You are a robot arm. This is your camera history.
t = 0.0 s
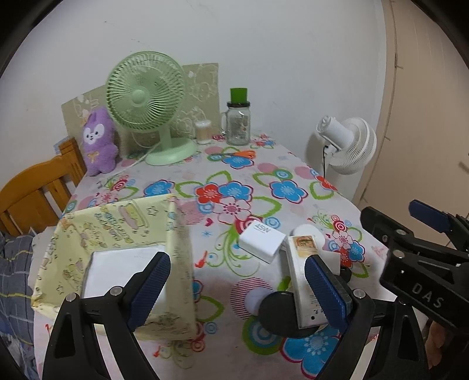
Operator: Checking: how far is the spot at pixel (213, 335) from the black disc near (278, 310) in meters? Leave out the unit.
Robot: 0.082
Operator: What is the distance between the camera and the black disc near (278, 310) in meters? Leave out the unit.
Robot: 0.166
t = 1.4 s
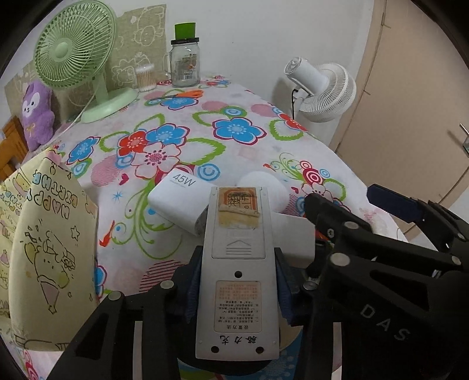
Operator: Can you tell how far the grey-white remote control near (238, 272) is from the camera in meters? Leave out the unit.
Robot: 0.094
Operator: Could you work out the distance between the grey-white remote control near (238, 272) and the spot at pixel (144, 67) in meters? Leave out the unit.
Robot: 0.534
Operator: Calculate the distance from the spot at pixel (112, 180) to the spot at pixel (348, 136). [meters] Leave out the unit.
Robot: 1.280
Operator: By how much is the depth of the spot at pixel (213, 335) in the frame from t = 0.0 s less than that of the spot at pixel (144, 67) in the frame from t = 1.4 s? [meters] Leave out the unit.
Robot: 0.165
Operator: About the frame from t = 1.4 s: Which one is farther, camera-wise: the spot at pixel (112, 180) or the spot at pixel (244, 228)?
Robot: spot at pixel (112, 180)
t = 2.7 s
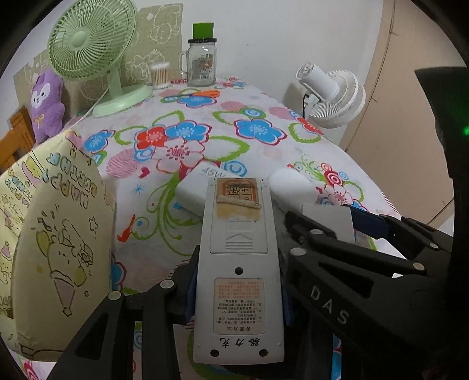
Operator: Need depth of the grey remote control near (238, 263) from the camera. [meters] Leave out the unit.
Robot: 0.090
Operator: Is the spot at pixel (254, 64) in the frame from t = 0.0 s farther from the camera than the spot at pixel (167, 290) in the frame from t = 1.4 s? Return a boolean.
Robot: true
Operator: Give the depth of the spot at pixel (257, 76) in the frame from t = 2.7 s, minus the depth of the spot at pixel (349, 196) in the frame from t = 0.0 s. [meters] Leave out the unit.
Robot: -0.710
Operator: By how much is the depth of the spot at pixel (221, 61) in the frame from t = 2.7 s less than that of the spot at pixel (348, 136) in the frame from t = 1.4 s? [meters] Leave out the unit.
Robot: 0.520
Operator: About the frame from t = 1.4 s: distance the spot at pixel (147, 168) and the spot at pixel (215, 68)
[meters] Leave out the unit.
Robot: 0.518
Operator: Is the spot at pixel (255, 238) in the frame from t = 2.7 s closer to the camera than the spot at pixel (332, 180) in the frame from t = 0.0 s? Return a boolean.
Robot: true
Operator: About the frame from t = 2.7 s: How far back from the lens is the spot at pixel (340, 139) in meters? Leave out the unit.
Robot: 1.089
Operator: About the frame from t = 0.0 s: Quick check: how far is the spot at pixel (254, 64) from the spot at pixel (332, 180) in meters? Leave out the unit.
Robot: 0.896
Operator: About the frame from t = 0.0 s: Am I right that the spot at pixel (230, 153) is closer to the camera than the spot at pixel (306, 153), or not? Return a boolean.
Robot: true
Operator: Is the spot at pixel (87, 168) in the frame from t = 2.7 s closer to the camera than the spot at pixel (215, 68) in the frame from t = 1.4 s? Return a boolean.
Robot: true
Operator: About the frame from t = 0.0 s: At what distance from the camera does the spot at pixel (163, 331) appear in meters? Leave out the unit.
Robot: 0.114
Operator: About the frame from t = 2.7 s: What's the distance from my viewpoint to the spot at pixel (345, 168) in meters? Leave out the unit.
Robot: 0.229
